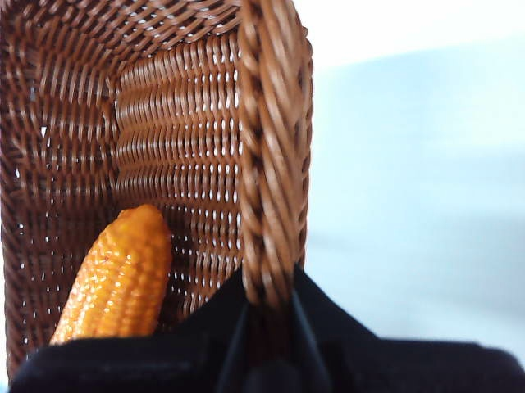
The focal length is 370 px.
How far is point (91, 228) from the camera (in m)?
0.242
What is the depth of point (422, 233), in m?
0.283
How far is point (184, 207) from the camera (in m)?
0.209
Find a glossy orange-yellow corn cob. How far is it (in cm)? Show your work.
Position in the image: (119, 279)
Edge pixels: (81, 266), (162, 299)
Size in the image = √((162 - 81)² + (299 - 266)²) = 87 px
Physical size ≈ 4.4 cm
Depth = focal length × physical size / size in the image = 370 × 4.4 / 87 = 18.7 cm
